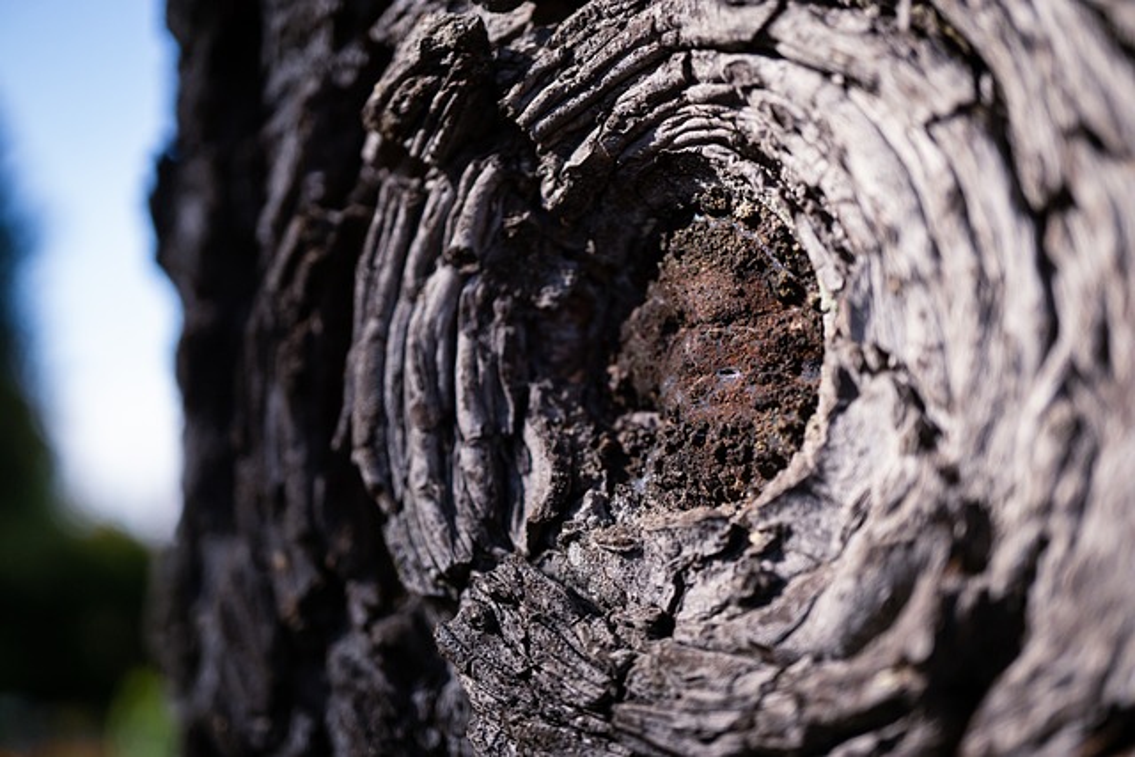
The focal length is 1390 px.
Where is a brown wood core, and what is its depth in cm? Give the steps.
Position in the image: (720, 360)
Endpoints: (688, 506), (749, 204)
Size in pixels = √((749 − 688)² + (506 − 204)²) = 308 px
Physical size ≈ 7.8 cm
Distance from the camera = focal length × physical size ÷ size in pixels = 1390 × 7.8 ÷ 308 = 35.2 cm
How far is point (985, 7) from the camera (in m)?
0.28
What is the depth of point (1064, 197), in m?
0.27
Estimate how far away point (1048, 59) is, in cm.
26.5
